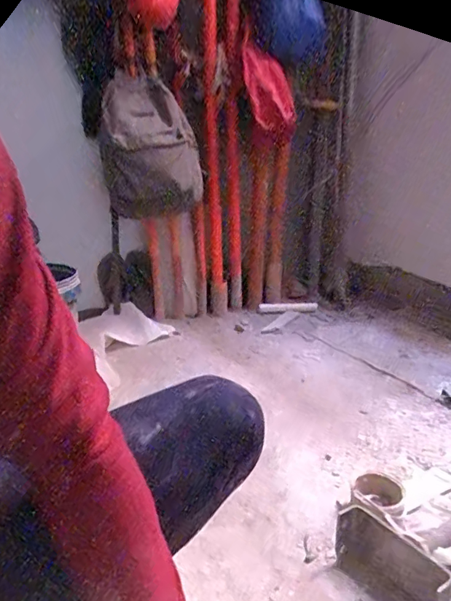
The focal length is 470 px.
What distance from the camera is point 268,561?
2.350ft

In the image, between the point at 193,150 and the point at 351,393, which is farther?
the point at 193,150

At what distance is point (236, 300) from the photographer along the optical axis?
73.84 inches

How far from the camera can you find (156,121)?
141.0cm

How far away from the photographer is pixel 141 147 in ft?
4.68

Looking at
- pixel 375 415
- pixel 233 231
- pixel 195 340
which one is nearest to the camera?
pixel 375 415

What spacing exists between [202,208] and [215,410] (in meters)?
1.35

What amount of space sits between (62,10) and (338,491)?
5.142 feet

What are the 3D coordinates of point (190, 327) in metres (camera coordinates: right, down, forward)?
(-0.122, 0.096, 1.656)

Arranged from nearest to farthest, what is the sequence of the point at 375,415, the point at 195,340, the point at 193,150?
the point at 375,415 < the point at 193,150 < the point at 195,340

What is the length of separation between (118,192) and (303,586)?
1252 mm

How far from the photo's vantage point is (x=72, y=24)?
147.7 centimetres

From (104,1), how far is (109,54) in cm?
15.4

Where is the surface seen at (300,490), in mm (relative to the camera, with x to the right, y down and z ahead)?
(138, 352, 869)

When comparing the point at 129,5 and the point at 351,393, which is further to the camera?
the point at 129,5

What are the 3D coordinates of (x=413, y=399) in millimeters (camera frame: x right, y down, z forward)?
(485, 256, 1210)

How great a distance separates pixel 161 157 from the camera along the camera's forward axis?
1420mm

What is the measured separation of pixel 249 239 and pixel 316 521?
1624 mm

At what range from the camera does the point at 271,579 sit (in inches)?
26.96

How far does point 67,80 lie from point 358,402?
1.33 m

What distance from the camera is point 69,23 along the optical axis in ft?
4.85

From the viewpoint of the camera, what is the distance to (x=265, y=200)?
83.05 inches

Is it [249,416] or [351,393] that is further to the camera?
[351,393]
